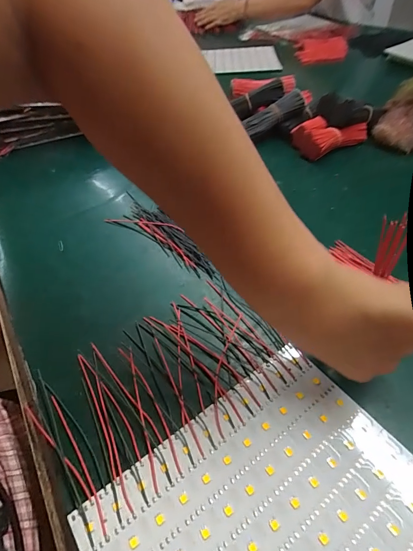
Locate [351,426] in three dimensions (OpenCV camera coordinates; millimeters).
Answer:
(110, 115, 246)

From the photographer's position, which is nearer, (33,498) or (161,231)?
(33,498)

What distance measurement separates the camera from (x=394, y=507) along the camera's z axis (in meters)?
0.214

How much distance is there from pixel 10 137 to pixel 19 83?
0.519 meters

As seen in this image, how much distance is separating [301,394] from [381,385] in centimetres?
7.9

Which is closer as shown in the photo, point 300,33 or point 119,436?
point 119,436

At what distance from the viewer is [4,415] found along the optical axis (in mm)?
343

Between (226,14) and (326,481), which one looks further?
(226,14)

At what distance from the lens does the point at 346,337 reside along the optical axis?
0.202 meters

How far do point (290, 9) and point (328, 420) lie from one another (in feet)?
4.035

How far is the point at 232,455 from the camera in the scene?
24.1cm

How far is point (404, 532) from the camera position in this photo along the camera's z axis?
0.674ft

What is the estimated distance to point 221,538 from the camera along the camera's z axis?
0.208 meters

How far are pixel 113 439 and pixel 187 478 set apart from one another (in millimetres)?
65

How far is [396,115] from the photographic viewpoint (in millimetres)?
520

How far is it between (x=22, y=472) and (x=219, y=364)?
8.04 inches

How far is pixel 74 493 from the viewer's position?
0.226 metres

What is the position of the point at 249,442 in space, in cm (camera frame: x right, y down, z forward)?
(3.2, 12.7, 24.6)

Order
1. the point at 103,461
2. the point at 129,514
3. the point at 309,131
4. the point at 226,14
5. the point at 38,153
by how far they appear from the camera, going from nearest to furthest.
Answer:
1. the point at 129,514
2. the point at 103,461
3. the point at 309,131
4. the point at 38,153
5. the point at 226,14

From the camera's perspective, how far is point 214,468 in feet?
0.771

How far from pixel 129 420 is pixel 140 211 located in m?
0.281

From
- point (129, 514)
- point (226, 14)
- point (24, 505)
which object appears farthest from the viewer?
point (226, 14)

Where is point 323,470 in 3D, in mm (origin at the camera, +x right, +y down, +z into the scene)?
(84, 139, 232)
